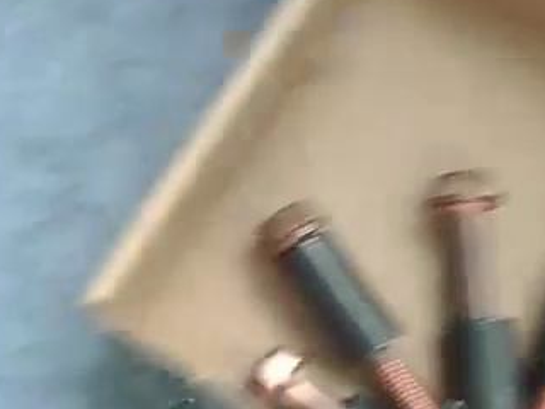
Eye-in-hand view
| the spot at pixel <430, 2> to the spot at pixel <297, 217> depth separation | 3.4 cm |
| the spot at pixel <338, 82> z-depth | 23.1 cm |
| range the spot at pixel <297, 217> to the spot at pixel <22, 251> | 7.7 cm |
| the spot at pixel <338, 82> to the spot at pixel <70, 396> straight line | 11.8 cm |
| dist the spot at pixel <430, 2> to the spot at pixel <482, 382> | 11.5 cm |
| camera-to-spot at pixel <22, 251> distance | 21.3 cm |
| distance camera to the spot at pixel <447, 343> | 21.0 cm |
